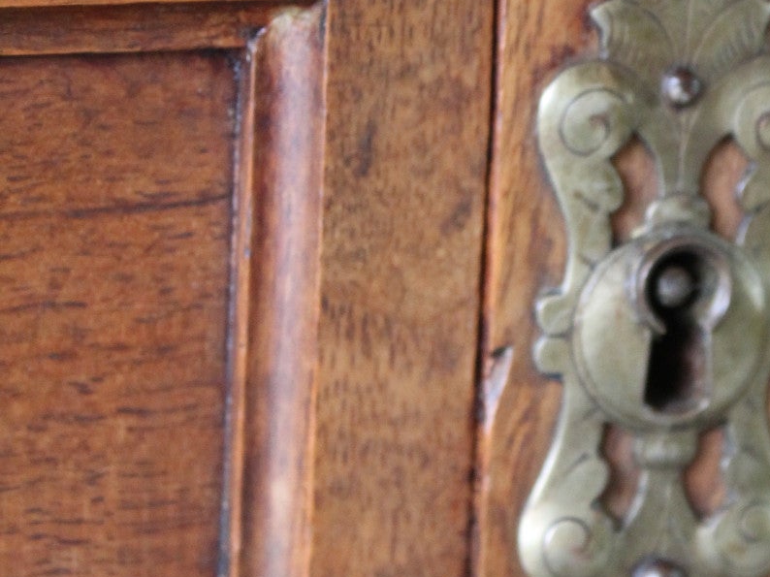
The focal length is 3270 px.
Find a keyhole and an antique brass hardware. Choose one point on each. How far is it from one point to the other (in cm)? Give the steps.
Keyhole: pixel (679, 333), depth ≈ 35.1 cm
Antique brass hardware: pixel (663, 325), depth ≈ 35.0 cm
Offset across the image ≈ 0.2 cm
Depth offset = 35.1 - 35.0 = 0.1 cm
Straight-line distance = √(offset across the image² + depth offset²) = √(0.2² + 0.1²) = 0.2 cm
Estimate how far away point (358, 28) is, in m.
0.333
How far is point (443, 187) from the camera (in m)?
0.339
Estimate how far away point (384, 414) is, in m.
0.341
